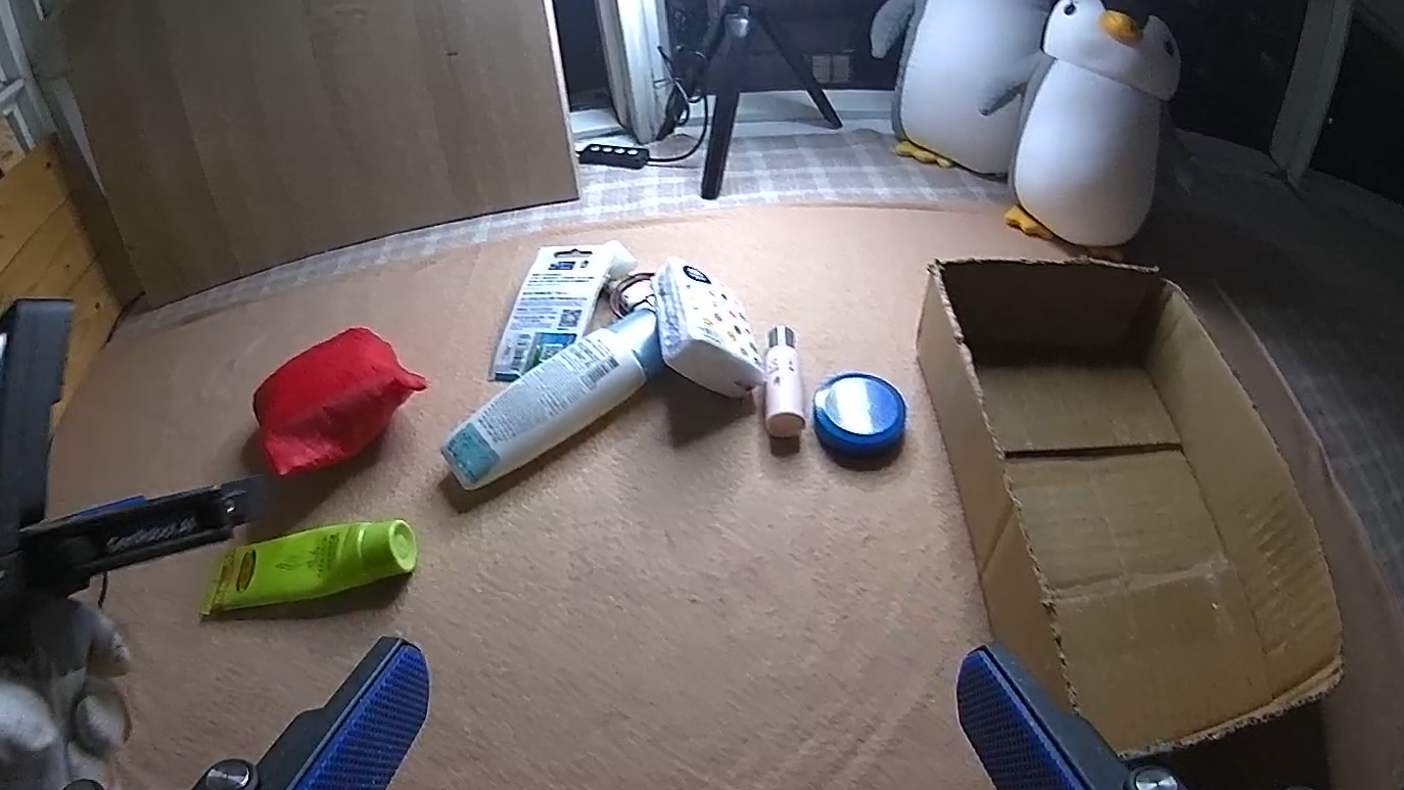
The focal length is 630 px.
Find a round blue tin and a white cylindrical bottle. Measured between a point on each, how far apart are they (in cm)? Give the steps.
Round blue tin: at (858, 416), depth ~ 32.2 cm
White cylindrical bottle: at (550, 404), depth ~ 33.2 cm
Offset in the image plane ~ 16.3 cm
Depth offset = 33.2 - 32.2 = 1.0 cm
Distance = sqrt(offset in the image plane**2 + depth offset**2) = sqrt(16.3**2 + 1.0**2) = 16.3 cm
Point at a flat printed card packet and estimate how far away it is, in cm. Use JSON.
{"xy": [550, 312], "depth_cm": 39.3}
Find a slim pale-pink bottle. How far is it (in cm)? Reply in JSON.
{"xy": [785, 393], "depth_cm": 32.8}
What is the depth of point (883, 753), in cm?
23.3
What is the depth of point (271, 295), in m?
0.501
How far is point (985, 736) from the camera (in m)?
0.093
